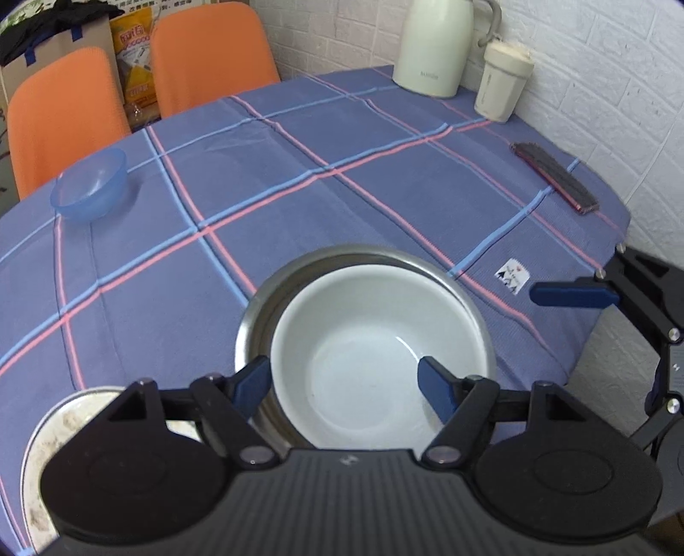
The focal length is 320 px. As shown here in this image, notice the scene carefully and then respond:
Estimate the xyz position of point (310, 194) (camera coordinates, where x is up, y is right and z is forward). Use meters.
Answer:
(0.084, -0.041, 0.292)

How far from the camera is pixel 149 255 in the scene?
0.232 metres

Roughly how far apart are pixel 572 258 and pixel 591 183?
234mm

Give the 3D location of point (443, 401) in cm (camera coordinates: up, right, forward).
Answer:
(-4.3, 3.3, 10.9)

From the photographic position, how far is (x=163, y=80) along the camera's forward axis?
1.954ft

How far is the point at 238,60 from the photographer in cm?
70.4

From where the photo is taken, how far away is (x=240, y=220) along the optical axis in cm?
26.5

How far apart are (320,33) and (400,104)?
1.896 feet

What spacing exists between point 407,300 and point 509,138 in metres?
0.417

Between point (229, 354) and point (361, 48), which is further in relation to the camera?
point (361, 48)

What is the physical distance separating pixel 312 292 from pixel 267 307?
0.025 metres

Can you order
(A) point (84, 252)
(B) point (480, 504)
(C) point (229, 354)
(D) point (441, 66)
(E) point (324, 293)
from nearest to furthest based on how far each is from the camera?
(B) point (480, 504)
(E) point (324, 293)
(C) point (229, 354)
(A) point (84, 252)
(D) point (441, 66)

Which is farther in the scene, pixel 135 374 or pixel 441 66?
pixel 441 66

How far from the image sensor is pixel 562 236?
30.8 centimetres

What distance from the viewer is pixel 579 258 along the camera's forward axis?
0.291m

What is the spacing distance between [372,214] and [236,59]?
0.795 m

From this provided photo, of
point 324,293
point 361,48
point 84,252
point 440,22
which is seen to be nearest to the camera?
point 324,293

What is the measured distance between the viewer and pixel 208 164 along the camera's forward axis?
31.0 cm

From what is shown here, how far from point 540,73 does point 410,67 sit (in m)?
0.241

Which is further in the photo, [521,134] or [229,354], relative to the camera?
[521,134]

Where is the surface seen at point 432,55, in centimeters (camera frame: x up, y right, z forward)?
(39.1, 13.5, 43.0)

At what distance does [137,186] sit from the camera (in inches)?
11.11

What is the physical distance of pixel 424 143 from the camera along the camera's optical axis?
378 mm
